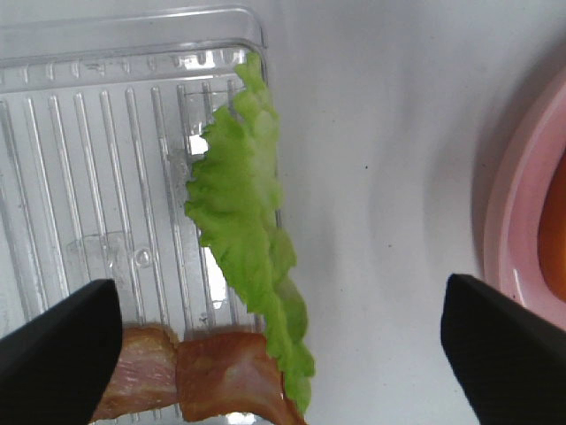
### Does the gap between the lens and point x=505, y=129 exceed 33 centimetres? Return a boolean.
False

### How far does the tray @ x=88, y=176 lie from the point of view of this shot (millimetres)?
The tray @ x=88, y=176 sits about 199 millimetres away.

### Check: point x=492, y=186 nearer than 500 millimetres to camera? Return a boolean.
True

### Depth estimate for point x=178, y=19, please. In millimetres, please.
The depth is 190 millimetres.

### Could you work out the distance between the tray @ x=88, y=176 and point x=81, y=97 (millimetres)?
I'd say 35 millimetres.

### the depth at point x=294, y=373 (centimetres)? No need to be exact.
Around 16 centimetres.

